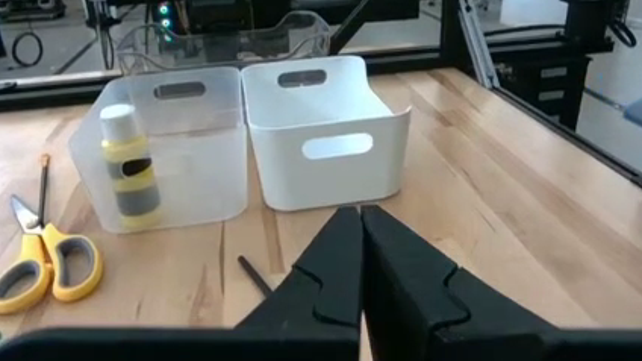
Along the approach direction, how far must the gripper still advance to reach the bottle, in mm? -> That'd be 253 millimeters.
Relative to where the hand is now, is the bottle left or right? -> Left!
